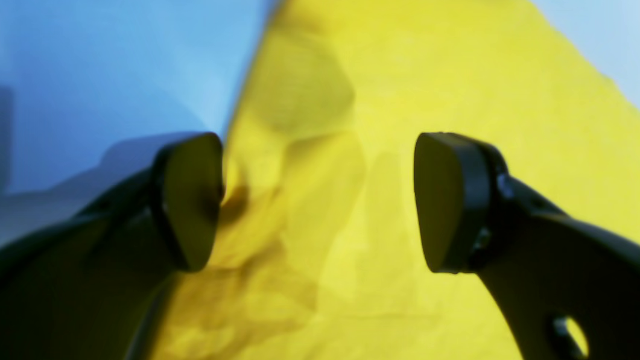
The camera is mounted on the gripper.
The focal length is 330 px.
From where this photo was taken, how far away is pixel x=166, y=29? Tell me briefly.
4.2 in, roughly.
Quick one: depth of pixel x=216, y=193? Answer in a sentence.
That's 4.0 in.
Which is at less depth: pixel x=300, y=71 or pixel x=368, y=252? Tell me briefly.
pixel x=300, y=71
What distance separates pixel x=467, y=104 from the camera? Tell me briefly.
Approximately 5.8 in.
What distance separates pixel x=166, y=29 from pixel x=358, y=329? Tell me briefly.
Just about 5.5 in.
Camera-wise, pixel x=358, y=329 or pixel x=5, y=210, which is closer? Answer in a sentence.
Pixel x=5, y=210 is nearer.
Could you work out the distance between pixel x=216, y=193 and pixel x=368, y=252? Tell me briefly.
Best guess: 2.8 in.
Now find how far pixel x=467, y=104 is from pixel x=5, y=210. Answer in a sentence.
That's roughly 7.0 in.
